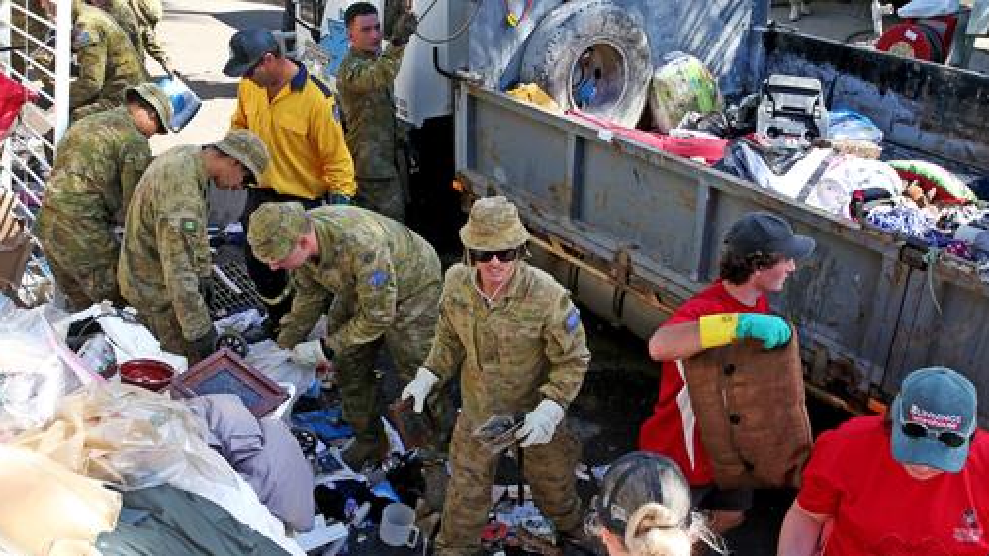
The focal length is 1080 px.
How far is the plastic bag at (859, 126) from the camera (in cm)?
624.6
